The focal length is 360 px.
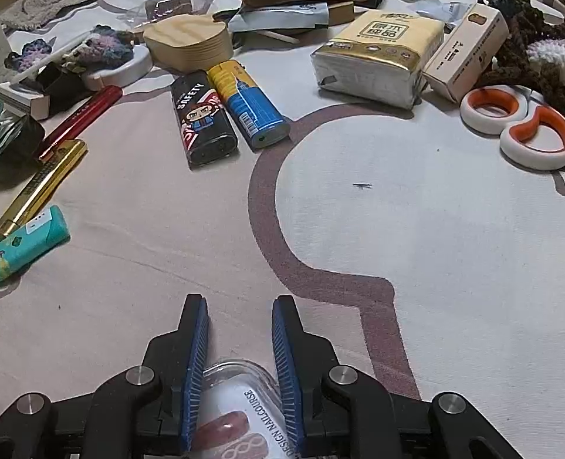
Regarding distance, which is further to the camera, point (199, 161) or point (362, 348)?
point (199, 161)

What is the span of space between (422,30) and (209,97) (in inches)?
4.80

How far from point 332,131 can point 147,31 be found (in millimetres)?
193

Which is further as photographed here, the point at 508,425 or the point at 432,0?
the point at 432,0

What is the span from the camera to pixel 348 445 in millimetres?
64

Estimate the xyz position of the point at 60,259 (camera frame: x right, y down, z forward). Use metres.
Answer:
(-0.096, 0.014, 0.137)

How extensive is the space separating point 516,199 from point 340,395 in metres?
0.11

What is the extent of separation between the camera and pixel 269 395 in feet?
0.31

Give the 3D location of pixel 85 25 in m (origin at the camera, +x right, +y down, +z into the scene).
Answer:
(-0.235, -0.251, 0.345)

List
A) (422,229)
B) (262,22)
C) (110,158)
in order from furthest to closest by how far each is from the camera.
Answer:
(262,22) → (110,158) → (422,229)

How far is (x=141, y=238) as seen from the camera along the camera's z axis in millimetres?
138

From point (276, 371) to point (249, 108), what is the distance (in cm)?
12.3

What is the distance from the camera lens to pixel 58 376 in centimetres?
10.2

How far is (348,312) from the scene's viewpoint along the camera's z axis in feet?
0.35

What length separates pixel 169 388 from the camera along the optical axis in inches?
2.83

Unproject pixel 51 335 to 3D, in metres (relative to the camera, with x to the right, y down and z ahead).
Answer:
(-0.085, 0.041, 0.113)

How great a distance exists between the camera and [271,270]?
0.397ft

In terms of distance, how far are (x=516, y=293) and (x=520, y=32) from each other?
143 mm

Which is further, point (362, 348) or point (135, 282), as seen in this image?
point (135, 282)

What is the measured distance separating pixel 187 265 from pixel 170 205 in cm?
3.4

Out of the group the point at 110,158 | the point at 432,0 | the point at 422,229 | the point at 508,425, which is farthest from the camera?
the point at 432,0

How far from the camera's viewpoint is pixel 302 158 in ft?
0.50

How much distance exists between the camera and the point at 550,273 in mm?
102
